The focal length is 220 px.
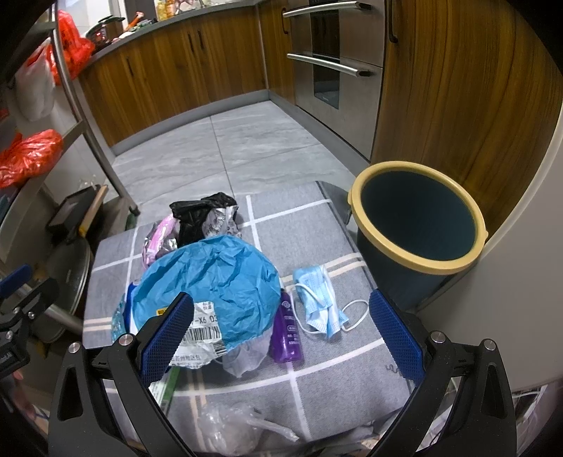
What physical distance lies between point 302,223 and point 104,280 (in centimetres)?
39.3

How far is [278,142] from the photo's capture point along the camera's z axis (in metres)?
0.953

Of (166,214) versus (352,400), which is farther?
(166,214)

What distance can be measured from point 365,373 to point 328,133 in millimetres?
842

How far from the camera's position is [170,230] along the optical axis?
0.317 m

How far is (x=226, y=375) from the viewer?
0.218m

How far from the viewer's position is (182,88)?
3.439ft

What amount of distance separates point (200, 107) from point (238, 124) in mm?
369

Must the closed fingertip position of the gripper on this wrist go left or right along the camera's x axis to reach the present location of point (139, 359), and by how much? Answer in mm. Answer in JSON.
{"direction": "left", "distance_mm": 52}

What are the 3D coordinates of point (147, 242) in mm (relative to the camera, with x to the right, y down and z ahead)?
(-216, 15, 300)

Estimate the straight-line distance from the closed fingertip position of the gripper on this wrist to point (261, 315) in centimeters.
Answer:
7.6

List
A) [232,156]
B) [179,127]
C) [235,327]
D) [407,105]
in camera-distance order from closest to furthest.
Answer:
[235,327], [407,105], [232,156], [179,127]

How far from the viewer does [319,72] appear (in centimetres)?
64.7

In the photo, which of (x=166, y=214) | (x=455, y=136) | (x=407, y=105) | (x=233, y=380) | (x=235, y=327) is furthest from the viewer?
(x=166, y=214)

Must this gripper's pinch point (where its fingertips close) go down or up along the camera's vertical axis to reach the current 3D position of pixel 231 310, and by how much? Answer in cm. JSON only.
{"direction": "down", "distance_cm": 3.5}

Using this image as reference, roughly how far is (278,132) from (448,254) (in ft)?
3.071

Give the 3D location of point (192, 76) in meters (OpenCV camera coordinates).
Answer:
(-0.561, -0.979, 1.014)

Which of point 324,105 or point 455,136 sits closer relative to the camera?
point 455,136

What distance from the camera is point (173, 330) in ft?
0.267

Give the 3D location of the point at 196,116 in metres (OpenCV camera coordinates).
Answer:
(-0.581, -0.794, 1.242)

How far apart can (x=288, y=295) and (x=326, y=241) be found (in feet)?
0.352

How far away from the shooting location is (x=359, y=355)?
218mm

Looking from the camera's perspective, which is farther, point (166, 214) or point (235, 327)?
point (166, 214)

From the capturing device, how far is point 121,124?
102.4 centimetres

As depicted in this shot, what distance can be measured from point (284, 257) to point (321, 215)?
98mm

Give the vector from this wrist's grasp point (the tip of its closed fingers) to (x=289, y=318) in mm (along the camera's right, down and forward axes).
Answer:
(7, 62, 104)

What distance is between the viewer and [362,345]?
0.224 m
